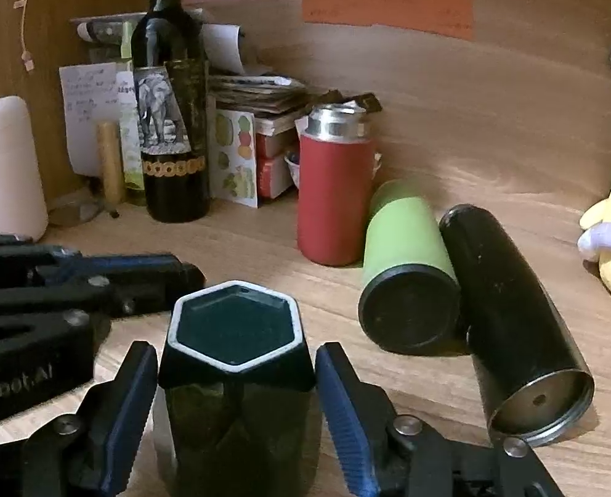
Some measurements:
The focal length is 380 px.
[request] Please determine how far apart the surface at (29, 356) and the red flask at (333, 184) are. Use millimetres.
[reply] Roughly 248 mm.
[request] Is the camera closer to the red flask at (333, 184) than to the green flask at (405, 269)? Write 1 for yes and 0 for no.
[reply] 0
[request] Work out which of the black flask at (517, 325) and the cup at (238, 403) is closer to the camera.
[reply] The cup.
